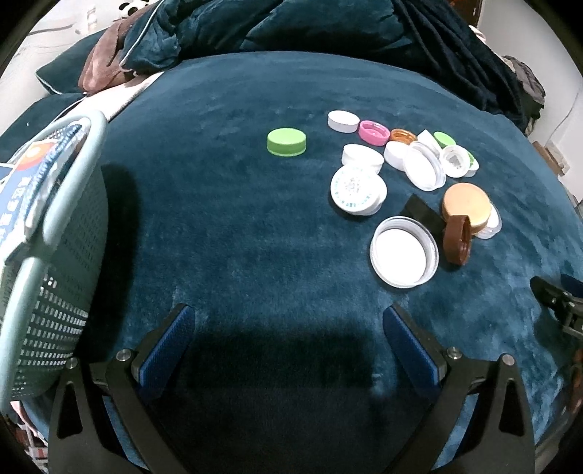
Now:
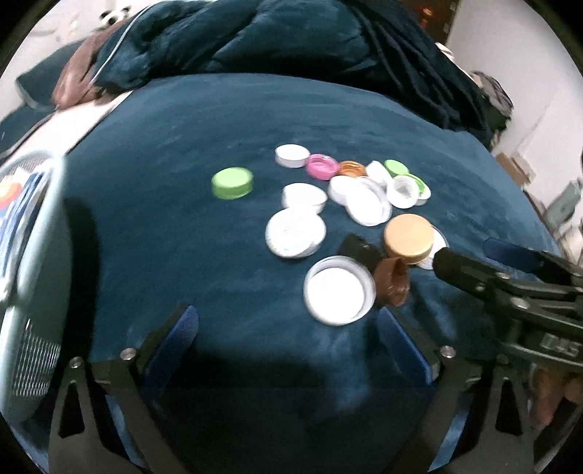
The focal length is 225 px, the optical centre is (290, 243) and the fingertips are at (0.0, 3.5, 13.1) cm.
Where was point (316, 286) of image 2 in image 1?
[381, 246]
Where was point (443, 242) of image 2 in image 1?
[497, 215]
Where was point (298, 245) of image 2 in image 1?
[364, 201]
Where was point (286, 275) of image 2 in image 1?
[350, 233]
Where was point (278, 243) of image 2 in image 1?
[345, 196]
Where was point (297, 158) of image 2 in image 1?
[348, 123]
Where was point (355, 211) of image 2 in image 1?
[412, 175]
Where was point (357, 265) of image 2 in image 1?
[421, 228]
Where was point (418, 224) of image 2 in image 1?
[475, 194]
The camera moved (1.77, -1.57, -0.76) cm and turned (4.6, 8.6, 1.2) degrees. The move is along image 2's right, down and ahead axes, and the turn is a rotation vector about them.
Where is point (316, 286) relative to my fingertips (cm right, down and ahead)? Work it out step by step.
Match in image 1: (381, 246)
Lens distortion: too large to triangulate
Depth by eye ≈ 13.0 cm
Right of the camera = (x - centre x) * depth / focal length = (316 - 290) * 13.0 / 225 = 1.5 cm
Down from the camera = (y - centre y) * depth / focal length = (286 - 243) * 13.0 / 225 = 2.5 cm
Offset = (right, down, depth) - fingertips = (1.5, 2.5, 13.0) - (0.0, 3.5, 13.1) = (1.5, -1.0, -0.1) cm
Is that point where the fingertips would close? yes
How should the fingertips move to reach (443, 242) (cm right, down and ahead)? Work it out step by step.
Match in image 1: (497, 215)
Lens distortion: too large to triangulate
Depth by eye ≈ 15.5 cm
Right of the camera ≈ 12.7 cm
Down from the camera ≈ -0.1 cm
Offset = (right, down, depth) - fingertips = (12.7, -0.1, 15.5) - (0.0, 3.5, 13.1) = (12.7, -3.6, 2.4) cm
Is that point where the fingertips would close? no
